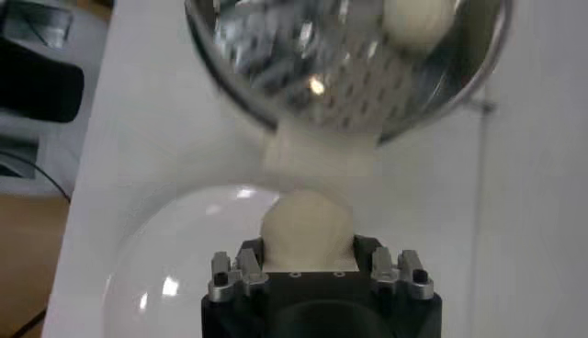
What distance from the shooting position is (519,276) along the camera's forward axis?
1.325 ft

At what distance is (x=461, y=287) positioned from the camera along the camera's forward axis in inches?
18.46

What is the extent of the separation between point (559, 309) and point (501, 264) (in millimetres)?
86

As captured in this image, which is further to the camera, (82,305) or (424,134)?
(424,134)

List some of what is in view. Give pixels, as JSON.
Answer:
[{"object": "bun", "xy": [306, 231]}]

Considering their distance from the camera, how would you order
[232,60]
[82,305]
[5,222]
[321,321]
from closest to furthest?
[321,321] < [232,60] < [82,305] < [5,222]

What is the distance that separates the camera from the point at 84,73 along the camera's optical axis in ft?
2.785

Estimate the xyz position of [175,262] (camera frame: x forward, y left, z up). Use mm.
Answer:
(398, 160, -115)

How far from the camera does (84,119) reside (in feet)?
2.750

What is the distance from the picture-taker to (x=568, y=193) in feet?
1.198

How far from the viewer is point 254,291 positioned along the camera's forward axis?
149 millimetres

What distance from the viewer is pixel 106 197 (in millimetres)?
394

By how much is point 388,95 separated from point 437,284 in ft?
1.031

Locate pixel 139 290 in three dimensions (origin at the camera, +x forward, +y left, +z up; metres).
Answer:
(0.386, 0.202, -0.149)

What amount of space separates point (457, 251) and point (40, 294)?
123.9 centimetres

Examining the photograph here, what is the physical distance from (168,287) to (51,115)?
2.350 feet

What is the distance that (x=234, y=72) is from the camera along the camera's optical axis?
0.232 m

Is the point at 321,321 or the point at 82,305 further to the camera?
the point at 82,305
